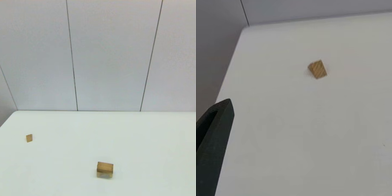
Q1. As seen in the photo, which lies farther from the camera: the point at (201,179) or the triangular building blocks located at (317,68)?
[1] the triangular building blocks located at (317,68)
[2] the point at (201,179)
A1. 1

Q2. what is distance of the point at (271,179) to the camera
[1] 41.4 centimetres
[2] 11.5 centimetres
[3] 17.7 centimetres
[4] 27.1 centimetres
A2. 1

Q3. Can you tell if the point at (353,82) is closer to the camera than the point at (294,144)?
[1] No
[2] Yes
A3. 1

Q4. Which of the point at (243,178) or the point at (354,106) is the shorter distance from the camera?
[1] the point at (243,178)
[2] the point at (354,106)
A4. 1

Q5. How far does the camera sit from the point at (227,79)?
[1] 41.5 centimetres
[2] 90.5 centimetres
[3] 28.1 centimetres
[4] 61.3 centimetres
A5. 4

